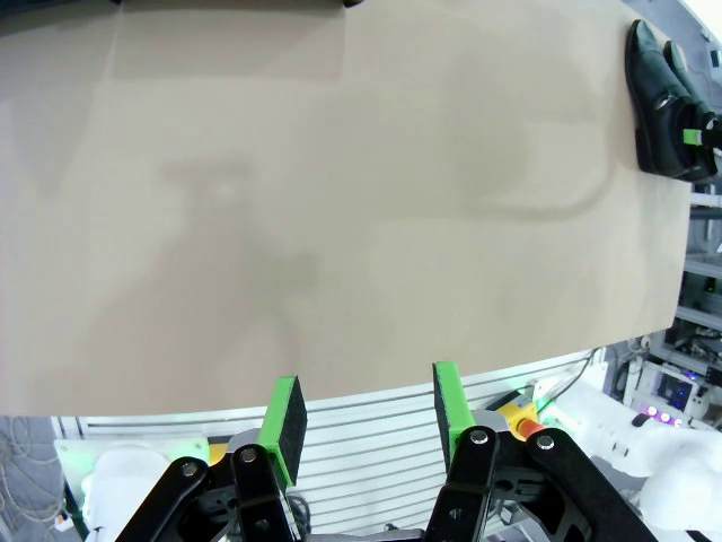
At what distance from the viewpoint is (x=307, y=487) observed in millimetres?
601

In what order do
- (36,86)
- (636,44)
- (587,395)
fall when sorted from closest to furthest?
(36,86), (636,44), (587,395)

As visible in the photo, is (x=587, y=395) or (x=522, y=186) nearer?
(x=522, y=186)

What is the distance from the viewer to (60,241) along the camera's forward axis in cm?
30.1

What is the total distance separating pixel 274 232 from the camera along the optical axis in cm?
37.4

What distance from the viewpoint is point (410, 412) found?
0.639 metres

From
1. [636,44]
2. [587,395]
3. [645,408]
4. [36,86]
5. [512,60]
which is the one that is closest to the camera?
[36,86]

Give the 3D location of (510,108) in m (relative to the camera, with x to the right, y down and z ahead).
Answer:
(0.176, -0.201, 0.439)

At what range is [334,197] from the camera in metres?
0.387

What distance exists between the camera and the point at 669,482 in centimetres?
45.0

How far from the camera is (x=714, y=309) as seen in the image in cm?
180.1

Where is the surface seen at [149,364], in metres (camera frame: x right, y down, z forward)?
(-0.206, 0.083, 0.353)

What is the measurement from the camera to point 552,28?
17.34 inches

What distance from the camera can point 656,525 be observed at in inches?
16.70

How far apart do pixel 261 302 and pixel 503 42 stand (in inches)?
16.09

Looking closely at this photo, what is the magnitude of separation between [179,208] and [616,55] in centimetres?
65.4

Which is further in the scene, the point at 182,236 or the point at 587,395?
the point at 587,395

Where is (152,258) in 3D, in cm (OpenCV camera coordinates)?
(-19.0, -1.8, 33.8)

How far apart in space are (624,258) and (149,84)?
0.685 meters

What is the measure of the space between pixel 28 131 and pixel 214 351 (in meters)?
0.283

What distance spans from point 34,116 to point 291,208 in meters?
0.271

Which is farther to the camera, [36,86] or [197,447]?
[197,447]

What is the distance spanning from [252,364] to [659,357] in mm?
2606
